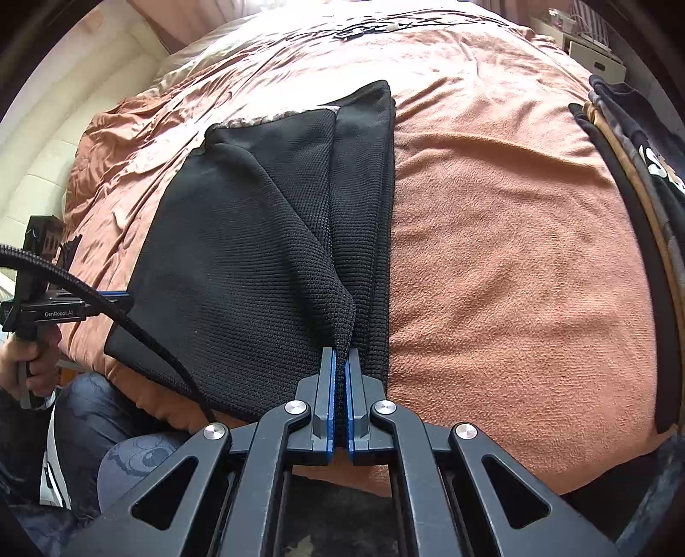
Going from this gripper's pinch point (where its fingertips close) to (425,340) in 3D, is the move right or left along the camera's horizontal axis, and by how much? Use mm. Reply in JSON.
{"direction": "right", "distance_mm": 52}

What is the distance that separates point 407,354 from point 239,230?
170 mm

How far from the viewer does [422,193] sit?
21.1cm

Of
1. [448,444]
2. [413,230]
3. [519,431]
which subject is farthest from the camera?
[413,230]

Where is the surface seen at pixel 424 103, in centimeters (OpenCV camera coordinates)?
(9.9, -22.1, 25.5)

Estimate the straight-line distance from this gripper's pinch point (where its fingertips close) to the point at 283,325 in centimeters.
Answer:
5.8

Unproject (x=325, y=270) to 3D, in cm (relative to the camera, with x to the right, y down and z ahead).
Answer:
(-1.0, -1.3, 17.3)

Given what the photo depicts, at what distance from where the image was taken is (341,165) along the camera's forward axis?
0.227 metres

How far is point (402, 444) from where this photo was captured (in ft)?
0.223

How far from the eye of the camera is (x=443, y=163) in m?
0.216

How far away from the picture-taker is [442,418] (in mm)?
145

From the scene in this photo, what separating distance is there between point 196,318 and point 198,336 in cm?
1.6

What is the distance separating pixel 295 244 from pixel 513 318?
0.522 feet

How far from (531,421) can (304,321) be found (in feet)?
0.536

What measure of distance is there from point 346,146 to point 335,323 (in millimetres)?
180

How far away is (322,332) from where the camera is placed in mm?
157

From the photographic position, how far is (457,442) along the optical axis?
0.223 feet

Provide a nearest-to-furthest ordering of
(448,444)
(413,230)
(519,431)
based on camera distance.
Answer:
1. (448,444)
2. (519,431)
3. (413,230)

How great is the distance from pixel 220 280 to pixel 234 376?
0.081 metres

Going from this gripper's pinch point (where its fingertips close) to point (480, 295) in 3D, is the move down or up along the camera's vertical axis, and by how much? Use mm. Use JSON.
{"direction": "up", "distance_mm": 33}

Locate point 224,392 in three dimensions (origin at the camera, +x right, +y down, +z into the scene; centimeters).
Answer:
(-7.5, 6.6, 15.6)

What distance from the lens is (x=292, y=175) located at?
23.1 cm

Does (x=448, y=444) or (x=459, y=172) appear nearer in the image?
(x=448, y=444)

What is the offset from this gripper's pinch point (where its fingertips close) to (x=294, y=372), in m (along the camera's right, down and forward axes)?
(-0.028, 0.012, 0.026)

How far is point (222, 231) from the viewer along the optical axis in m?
0.231

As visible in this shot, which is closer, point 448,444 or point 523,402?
point 448,444

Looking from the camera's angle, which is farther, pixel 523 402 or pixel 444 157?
pixel 444 157
